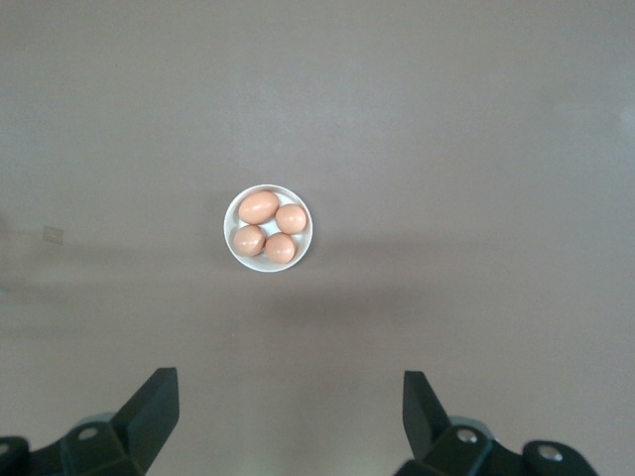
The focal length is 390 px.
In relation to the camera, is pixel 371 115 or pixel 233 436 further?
pixel 233 436

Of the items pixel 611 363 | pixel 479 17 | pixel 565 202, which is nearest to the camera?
pixel 479 17

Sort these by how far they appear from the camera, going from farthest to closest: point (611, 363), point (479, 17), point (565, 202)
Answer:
1. point (611, 363)
2. point (565, 202)
3. point (479, 17)

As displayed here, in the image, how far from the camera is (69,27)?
0.51 meters

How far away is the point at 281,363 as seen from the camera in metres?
0.60

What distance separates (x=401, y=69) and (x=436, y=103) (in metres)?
0.07

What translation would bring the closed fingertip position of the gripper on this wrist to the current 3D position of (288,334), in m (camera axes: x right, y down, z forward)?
(-0.038, 0.087, 0.427)

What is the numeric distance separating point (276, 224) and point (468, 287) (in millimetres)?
303

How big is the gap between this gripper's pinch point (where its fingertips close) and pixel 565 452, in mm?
100

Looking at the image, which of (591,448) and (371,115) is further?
(591,448)

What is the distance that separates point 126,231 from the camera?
563mm

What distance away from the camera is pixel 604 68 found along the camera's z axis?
52.5 centimetres

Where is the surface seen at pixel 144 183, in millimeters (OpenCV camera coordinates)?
(-253, -80, 550)

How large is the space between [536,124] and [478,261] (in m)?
0.21

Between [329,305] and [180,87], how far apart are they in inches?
14.89

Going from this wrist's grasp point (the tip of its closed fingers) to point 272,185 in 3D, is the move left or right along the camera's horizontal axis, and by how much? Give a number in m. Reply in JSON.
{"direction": "left", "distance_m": 0.052}

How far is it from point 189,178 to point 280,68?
0.20 metres

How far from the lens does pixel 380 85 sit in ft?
1.73

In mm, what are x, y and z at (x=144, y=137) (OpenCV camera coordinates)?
(-248, -144, 539)

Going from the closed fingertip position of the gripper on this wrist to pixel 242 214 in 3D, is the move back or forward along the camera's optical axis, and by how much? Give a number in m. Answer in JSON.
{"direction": "forward", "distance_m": 0.357}

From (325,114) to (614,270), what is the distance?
0.49m

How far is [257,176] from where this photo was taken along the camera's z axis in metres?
0.55

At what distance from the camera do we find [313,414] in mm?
614

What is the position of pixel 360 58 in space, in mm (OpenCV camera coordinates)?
(55, -248, 522)

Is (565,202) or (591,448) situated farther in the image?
(591,448)

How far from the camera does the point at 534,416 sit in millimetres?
614

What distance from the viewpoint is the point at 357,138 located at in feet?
1.77
